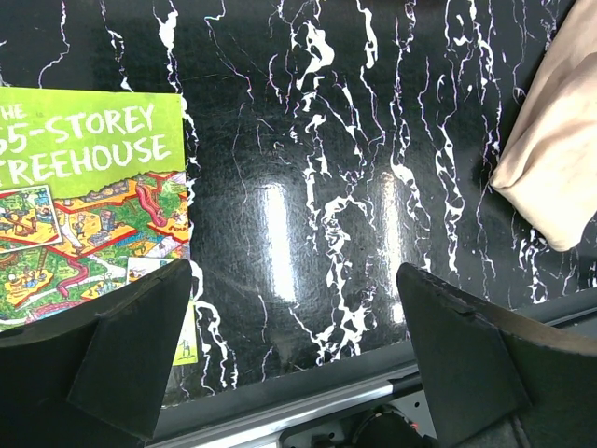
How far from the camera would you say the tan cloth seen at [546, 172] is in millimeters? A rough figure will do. Its depth is about 384 mm.
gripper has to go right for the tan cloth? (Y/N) Y
